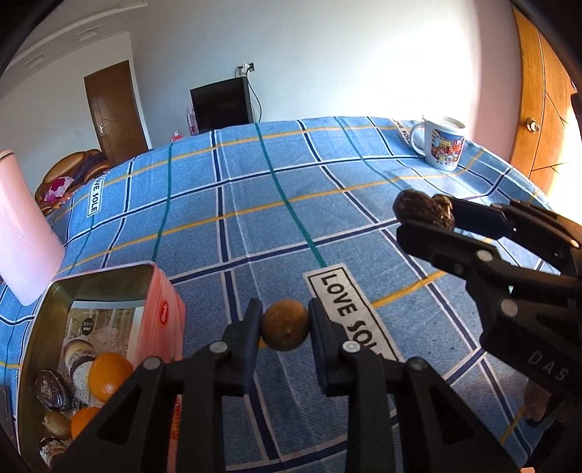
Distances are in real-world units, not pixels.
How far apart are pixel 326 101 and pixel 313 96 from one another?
97 millimetres

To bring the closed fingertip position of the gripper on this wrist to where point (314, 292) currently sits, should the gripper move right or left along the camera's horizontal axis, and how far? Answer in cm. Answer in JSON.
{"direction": "right", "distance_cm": 2.2}

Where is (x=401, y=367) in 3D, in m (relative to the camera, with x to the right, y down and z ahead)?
(0.044, 0.045, 0.067)

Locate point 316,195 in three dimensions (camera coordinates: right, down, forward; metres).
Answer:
(0.039, -0.064, 0.263)

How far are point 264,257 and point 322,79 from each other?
1314 millimetres

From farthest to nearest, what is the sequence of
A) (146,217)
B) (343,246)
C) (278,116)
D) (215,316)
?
(278,116)
(146,217)
(343,246)
(215,316)

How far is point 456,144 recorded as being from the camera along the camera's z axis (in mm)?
281

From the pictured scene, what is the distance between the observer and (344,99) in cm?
102.4

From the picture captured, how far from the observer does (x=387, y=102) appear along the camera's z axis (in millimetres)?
883

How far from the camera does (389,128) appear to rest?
377 millimetres

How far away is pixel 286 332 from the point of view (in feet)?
0.328

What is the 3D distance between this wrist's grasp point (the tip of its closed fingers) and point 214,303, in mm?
62

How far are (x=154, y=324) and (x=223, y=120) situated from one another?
180.3 cm

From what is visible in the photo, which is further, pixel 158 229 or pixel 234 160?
pixel 234 160

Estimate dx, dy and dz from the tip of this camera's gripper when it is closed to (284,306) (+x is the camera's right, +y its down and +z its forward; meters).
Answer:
(0.000, -0.007, -0.023)

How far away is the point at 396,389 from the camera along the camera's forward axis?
6.2 centimetres

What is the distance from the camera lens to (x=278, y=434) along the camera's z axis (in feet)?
0.297

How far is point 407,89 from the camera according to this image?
763 millimetres

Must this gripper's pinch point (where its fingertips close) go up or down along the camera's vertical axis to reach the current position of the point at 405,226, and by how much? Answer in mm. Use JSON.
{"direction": "up", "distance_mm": 45}

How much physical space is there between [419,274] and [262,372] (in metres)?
0.146

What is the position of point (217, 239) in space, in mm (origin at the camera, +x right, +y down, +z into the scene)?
(-67, -9, 214)

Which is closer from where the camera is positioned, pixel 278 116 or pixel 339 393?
pixel 339 393

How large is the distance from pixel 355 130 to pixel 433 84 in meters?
0.857

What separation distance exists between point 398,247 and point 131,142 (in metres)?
4.496

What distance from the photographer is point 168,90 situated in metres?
2.009

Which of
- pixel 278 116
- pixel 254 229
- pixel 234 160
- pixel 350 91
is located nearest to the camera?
pixel 254 229
